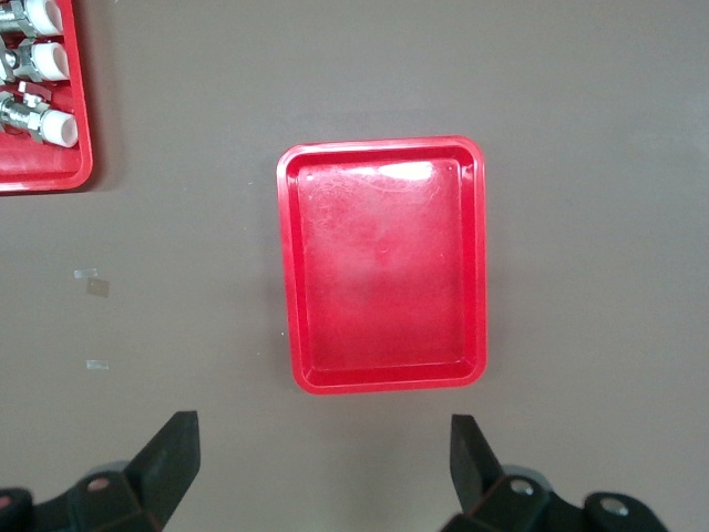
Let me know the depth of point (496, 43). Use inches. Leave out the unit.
21.6
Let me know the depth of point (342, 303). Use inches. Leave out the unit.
23.4
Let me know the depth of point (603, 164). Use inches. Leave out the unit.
22.5
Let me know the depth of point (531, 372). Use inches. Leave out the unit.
24.1
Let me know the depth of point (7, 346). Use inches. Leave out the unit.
23.6
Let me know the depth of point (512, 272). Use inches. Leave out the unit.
23.3
